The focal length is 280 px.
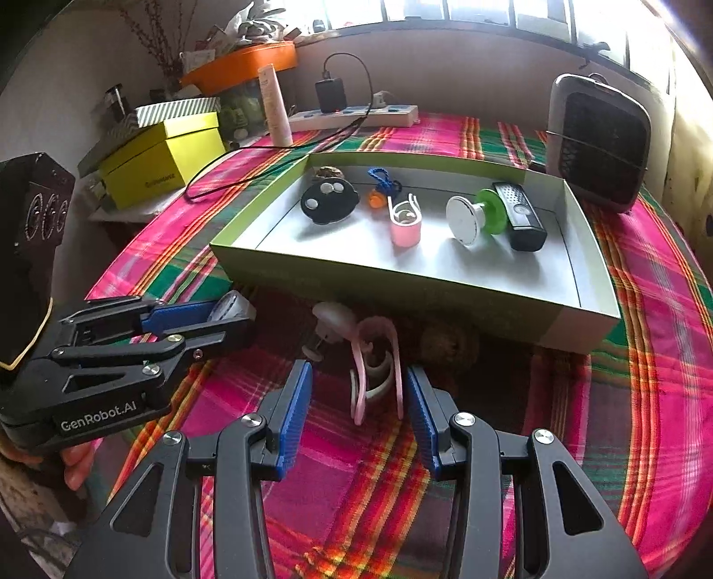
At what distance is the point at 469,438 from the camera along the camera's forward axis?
2.69 inches

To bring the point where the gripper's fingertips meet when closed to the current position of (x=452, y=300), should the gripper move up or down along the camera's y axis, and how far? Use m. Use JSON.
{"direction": "up", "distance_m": 0.036}

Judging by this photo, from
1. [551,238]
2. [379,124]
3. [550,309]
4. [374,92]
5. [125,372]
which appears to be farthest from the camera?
[374,92]

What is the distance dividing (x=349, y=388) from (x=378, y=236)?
4.40 inches

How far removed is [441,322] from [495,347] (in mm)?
38

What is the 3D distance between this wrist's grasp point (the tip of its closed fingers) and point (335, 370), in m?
0.012

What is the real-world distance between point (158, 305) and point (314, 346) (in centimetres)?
10.0

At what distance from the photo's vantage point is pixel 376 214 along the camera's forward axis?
8.32 inches

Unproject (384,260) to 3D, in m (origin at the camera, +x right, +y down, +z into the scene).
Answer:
(0.020, -0.025, 0.176)

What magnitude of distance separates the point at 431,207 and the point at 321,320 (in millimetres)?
136

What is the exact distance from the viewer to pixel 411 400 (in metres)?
0.100

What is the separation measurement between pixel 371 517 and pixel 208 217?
0.312 metres

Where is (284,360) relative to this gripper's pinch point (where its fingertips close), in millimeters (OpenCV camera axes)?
(-39, -3, 13)

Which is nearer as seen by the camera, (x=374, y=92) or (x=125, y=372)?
(x=125, y=372)

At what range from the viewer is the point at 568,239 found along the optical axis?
156 millimetres

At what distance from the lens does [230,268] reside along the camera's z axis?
175 millimetres

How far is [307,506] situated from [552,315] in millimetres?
139

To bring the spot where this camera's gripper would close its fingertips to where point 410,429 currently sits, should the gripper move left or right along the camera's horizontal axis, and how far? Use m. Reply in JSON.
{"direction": "right", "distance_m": 0.024}

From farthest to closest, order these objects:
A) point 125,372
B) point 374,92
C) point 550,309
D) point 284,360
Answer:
point 374,92
point 284,360
point 550,309
point 125,372

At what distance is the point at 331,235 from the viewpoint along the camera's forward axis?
202 millimetres

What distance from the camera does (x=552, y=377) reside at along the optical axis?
0.109 meters

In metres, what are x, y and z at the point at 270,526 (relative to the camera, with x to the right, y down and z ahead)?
(-0.037, 0.102, 0.086)

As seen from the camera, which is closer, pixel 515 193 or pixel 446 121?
pixel 515 193

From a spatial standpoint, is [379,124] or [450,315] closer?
[450,315]

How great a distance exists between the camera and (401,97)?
0.486 m

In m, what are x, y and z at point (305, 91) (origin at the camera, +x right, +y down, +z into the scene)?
(-0.121, -0.519, 0.535)

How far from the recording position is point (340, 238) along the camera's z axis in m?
0.198
